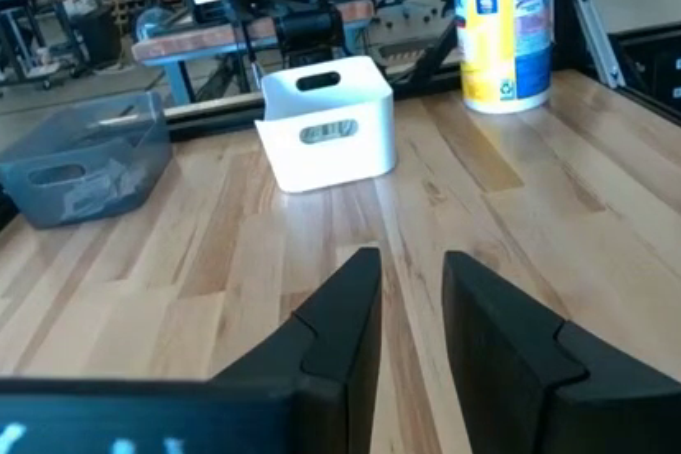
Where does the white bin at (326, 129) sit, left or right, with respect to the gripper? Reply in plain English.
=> For alignment with the white bin at (326, 129), the direction of travel is left.
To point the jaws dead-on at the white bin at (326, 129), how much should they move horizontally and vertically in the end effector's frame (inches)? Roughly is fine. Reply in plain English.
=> The alignment correction needed for the white bin at (326, 129) in the tool frame is 2 in left and 3 in down.
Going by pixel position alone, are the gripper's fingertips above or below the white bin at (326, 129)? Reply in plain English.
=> In the picture, the gripper's fingertips are below the white bin at (326, 129).
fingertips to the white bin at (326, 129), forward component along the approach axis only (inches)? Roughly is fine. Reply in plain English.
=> Along where the gripper points, the separation between its tips and the white bin at (326, 129) is 16 in.
